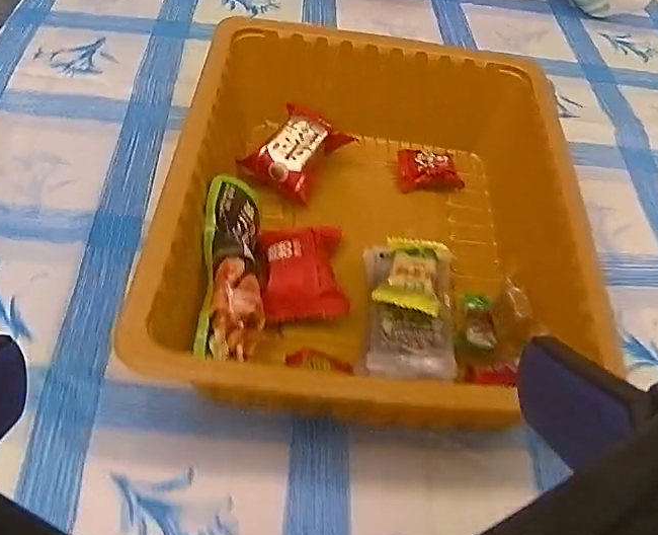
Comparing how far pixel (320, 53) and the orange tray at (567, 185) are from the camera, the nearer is the orange tray at (567, 185).
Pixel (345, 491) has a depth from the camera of 330 millimeters.
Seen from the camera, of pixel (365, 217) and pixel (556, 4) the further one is pixel (556, 4).
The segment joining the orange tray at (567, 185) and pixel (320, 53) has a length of 181 millimeters.
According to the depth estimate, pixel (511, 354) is 379 millimeters from the camera.
